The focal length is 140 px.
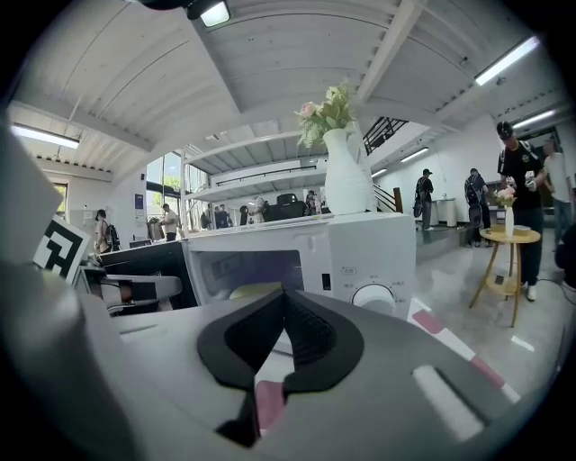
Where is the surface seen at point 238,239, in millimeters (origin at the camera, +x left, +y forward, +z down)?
(79, 208, 22)

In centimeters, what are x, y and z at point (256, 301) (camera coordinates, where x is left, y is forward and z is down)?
(2.1, 8.3, 5.1)

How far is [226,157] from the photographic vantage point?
1400 mm

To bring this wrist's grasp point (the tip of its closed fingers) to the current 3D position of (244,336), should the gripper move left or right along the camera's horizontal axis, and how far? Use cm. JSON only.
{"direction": "left", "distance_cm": 1.8}

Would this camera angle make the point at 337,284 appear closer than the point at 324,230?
Yes

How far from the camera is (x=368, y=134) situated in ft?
13.384

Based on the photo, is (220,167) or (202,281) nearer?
(202,281)

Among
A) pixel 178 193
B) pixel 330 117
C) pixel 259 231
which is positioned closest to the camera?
pixel 259 231

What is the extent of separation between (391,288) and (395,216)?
0.066 meters

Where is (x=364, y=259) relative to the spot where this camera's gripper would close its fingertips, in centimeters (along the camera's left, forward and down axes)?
(-7.5, 0.4, -2.2)

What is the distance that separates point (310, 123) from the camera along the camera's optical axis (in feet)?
0.904

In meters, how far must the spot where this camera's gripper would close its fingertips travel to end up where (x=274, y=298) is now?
0.018

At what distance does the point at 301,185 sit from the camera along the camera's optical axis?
1.675m

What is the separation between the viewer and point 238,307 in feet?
0.241

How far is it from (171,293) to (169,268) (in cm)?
17.7

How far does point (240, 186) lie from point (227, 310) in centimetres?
135.6

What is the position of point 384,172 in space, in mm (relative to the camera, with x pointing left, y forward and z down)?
(-3739, 4451, -2048)

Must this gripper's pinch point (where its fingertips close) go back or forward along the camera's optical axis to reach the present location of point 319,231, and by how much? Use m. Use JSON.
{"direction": "forward", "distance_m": 0.050}

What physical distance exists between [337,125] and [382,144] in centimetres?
484.9

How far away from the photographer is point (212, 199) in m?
1.582

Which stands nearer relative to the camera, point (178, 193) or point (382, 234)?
point (382, 234)

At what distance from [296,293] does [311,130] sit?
0.337 metres

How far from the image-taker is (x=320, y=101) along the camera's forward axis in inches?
65.18

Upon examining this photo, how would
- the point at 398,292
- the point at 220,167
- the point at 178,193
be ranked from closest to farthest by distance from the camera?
the point at 398,292
the point at 220,167
the point at 178,193

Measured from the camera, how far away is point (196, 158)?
1246 mm

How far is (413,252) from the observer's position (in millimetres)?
91

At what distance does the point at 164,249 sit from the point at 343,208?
0.410m
